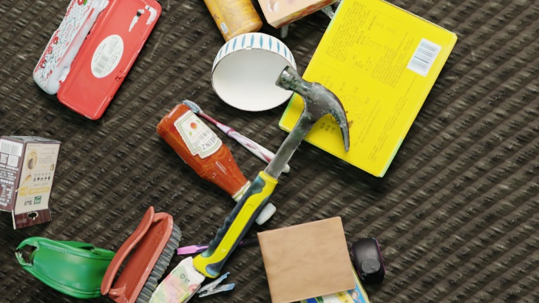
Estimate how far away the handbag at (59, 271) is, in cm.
98.6
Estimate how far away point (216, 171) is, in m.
0.939
